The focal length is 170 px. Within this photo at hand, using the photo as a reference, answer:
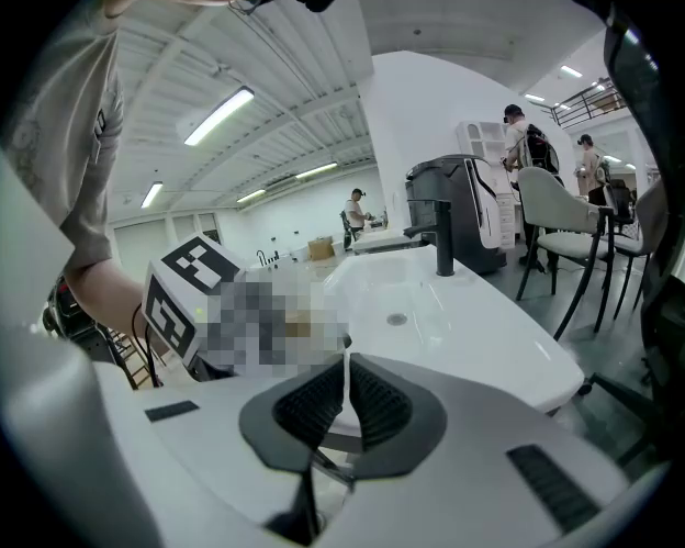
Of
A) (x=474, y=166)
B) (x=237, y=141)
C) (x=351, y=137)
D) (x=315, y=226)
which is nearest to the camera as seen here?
(x=474, y=166)

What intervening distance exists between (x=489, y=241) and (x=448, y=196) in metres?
0.52

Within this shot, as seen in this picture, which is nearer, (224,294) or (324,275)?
(224,294)

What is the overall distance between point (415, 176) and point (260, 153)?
3.33m

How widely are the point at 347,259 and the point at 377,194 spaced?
171.16 inches

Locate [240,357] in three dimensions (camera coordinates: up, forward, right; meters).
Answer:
(-0.066, 0.113, -0.081)

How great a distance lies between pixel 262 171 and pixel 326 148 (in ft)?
6.18

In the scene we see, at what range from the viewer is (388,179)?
65.46 inches

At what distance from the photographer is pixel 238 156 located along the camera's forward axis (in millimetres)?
2699

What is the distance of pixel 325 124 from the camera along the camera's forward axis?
2422 mm

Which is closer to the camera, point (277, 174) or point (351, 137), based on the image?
point (351, 137)

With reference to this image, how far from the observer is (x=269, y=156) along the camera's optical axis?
3150 mm

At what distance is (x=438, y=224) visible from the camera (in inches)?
13.58

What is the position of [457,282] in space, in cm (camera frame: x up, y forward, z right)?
(-2.0, 32.4, 25.4)

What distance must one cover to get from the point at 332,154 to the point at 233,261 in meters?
4.33

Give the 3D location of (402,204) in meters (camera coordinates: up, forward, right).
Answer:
(0.764, 1.691, 0.657)

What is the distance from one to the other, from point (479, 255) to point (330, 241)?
4.43 metres

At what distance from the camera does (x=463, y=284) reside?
305 millimetres

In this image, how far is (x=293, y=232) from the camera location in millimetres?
5166

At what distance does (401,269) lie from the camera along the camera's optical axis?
24.80 inches

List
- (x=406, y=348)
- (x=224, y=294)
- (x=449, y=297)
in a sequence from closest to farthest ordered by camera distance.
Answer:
(x=224, y=294)
(x=449, y=297)
(x=406, y=348)

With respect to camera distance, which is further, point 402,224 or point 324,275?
point 324,275

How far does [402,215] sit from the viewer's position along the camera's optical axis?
1.72 m
